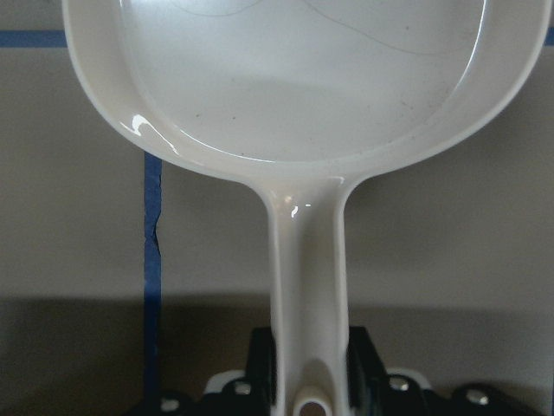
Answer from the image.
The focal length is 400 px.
please estimate depth for point column 472, row 200
(Unit: inches) Digits only. -> 8.9
Tell me the distance from the viewpoint to point column 249, row 358. (Unit: inches) Digits only. -> 5.3
Does point column 28, row 171 sit beyond the 6 inches mark from the camera? -> yes
Point column 132, row 78 is how far from the camera (inches)? Digits only. -> 8.7
